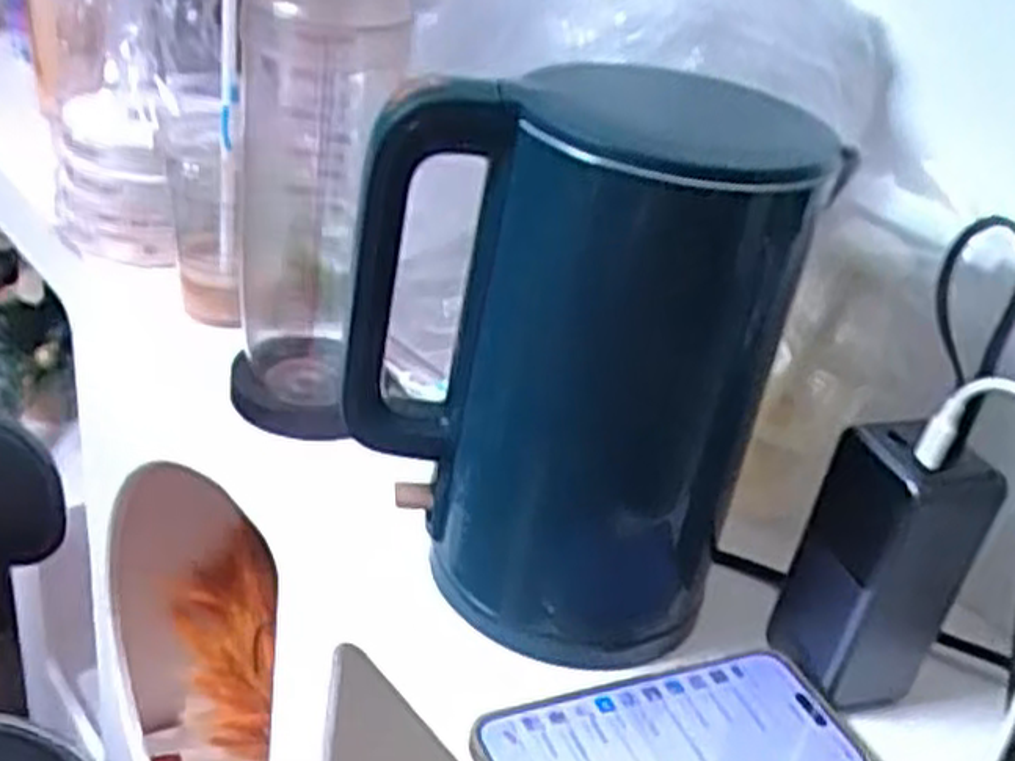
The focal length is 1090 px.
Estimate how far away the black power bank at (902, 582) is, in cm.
48.4
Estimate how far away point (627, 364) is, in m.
0.433
